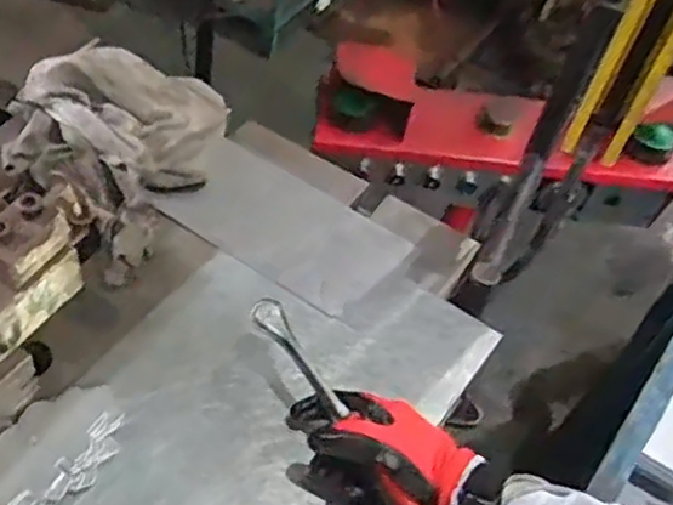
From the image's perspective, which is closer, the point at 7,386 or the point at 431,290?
the point at 7,386

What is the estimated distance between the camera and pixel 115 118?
0.793 metres

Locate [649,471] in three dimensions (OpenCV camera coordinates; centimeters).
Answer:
(52.4, 37.7, 144.7)

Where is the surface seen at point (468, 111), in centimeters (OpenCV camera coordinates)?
(19.7, -21.8, 129.9)

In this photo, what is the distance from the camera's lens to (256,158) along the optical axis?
2.769 feet

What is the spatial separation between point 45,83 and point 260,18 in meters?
2.134

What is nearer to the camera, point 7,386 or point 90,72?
point 7,386

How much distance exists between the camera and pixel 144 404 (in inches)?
25.22

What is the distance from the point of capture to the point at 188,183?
0.802 meters

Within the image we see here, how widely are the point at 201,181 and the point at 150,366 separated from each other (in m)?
0.218

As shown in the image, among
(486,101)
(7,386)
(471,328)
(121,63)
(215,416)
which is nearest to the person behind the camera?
(7,386)

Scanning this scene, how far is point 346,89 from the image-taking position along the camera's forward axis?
1264mm

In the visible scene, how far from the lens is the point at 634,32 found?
727 millimetres

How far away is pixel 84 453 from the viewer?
0.593 metres

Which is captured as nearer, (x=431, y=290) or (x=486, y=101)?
(x=431, y=290)

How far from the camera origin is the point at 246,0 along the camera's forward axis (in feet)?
8.944

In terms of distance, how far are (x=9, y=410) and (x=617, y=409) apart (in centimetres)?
168.1

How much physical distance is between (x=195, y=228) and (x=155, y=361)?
156 millimetres

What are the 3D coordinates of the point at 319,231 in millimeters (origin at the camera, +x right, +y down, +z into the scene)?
(-20, -21, 812)

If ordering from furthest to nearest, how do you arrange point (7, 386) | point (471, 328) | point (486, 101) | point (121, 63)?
point (486, 101)
point (121, 63)
point (471, 328)
point (7, 386)

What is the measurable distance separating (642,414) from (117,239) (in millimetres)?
763

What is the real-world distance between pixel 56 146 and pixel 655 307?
5.725 feet

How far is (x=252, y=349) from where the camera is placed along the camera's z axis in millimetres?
705
